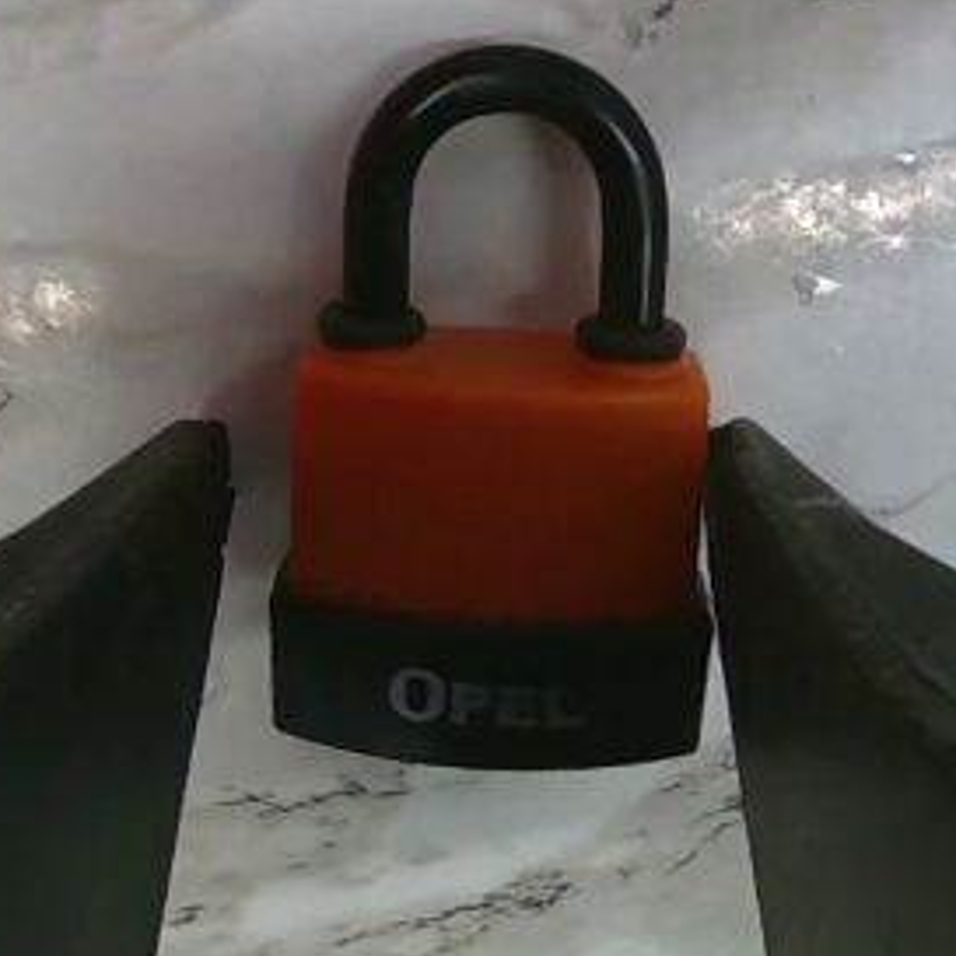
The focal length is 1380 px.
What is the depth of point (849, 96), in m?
0.145
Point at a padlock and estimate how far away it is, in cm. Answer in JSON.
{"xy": [492, 597], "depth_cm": 13.7}
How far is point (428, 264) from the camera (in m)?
0.148
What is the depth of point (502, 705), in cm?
13.7
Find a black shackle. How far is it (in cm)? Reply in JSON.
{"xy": [537, 85], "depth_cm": 13.6}
